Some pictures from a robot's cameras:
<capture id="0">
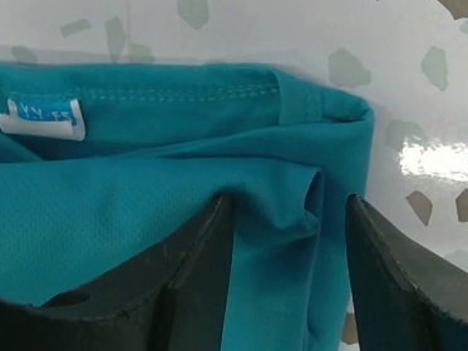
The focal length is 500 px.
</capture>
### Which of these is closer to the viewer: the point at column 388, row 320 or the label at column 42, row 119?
The point at column 388, row 320.

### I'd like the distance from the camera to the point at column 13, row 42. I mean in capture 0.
17.2 centimetres.

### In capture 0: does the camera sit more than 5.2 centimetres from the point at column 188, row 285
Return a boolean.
True

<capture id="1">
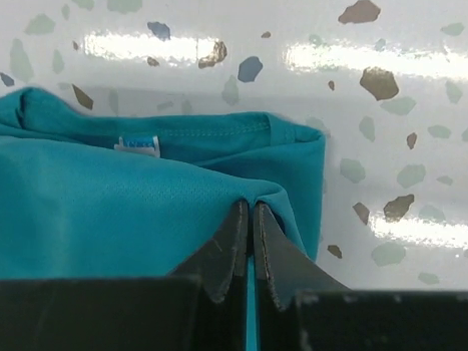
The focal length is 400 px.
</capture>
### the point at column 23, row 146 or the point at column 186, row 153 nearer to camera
The point at column 23, row 146.

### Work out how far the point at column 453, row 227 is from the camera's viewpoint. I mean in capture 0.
16.6 centimetres.

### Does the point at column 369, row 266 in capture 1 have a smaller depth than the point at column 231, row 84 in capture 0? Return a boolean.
False

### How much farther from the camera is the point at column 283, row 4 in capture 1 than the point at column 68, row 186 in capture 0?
5.7 centimetres.

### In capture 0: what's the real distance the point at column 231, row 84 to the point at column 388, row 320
9.6 centimetres.

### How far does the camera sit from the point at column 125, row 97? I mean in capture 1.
24.0 centimetres.

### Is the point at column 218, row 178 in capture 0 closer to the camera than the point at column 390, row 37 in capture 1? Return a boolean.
True

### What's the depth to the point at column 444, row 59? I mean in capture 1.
19.6 centimetres.

